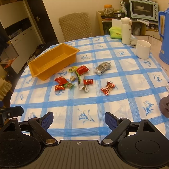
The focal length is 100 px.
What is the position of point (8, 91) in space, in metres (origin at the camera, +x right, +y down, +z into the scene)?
(-1.469, 0.117, 1.473)

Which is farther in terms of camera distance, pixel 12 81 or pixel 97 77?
pixel 12 81

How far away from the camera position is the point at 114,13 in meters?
0.949

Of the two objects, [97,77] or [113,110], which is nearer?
[113,110]

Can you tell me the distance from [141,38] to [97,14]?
784mm

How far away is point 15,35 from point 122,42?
260.5 cm

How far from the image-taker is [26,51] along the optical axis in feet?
7.490

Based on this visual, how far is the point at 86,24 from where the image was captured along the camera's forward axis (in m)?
1.163

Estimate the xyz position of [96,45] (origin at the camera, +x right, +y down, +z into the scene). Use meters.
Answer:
(0.083, -0.265, 0.627)

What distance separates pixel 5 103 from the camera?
140.1cm

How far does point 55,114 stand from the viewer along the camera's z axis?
33.4 centimetres

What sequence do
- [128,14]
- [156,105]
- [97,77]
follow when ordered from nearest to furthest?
1. [156,105]
2. [97,77]
3. [128,14]

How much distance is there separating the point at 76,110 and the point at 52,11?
61.24 inches

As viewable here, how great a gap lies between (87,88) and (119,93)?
12.5 cm

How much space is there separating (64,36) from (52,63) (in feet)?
2.943

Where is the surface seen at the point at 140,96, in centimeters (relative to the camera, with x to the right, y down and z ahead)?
(20.5, 4.1, 31.2)

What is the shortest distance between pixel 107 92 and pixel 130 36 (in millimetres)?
444

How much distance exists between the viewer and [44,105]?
37.1 centimetres

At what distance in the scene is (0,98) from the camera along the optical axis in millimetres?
1286

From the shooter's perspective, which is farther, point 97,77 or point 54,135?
point 97,77

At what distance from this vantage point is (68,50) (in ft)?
1.876

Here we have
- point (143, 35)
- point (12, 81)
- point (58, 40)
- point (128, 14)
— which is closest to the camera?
point (143, 35)

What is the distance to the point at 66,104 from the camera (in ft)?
1.170
